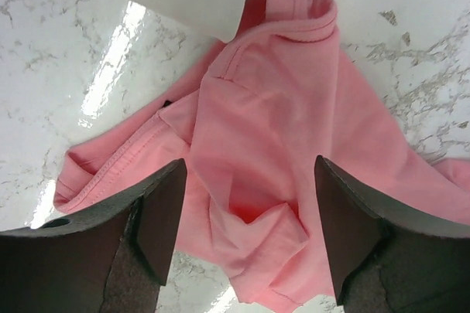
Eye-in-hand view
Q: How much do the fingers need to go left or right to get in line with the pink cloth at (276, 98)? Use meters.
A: 0.016 m to the right
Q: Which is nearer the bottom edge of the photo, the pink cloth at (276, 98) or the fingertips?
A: the fingertips
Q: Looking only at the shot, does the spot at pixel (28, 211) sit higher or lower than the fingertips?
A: lower
